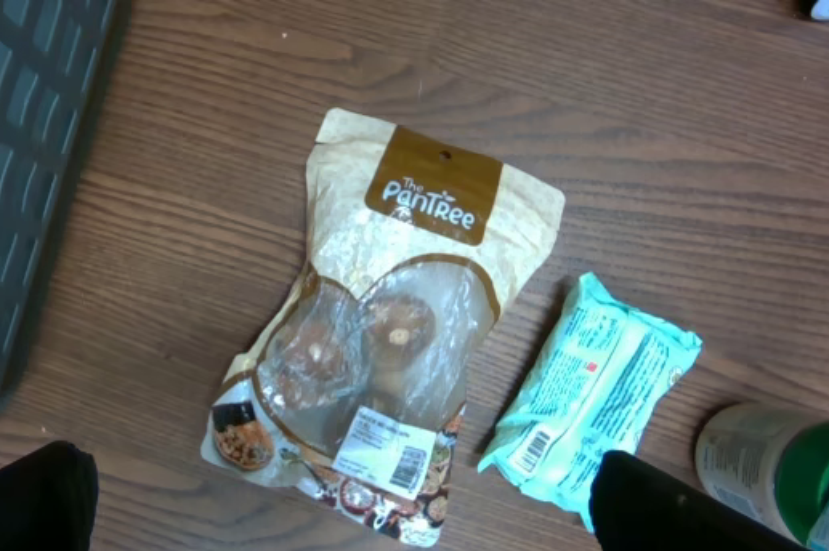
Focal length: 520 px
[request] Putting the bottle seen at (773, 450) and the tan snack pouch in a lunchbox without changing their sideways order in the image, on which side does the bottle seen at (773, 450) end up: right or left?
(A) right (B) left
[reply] A
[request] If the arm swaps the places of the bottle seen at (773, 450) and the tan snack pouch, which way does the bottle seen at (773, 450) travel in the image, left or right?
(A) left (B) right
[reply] A
